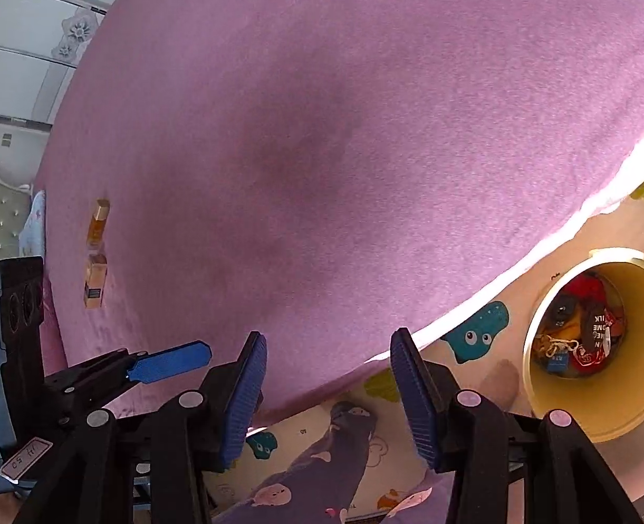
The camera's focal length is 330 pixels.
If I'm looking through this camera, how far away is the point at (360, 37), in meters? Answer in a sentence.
In camera coordinates, the point at (360, 37) has a depth of 0.245 m.
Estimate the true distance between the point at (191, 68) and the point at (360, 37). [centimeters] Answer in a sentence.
distance from the point at (191, 68) to the point at (360, 37) is roughly 30.6 cm
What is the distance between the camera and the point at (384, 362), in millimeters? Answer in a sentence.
The point at (384, 362) appears at a camera distance of 252 mm.
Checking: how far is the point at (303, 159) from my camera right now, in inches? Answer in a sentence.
The point at (303, 159) is at a depth of 11.2 in.
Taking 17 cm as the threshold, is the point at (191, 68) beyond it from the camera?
yes
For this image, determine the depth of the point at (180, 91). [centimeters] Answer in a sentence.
The point at (180, 91) appears at a camera distance of 42.6 cm.
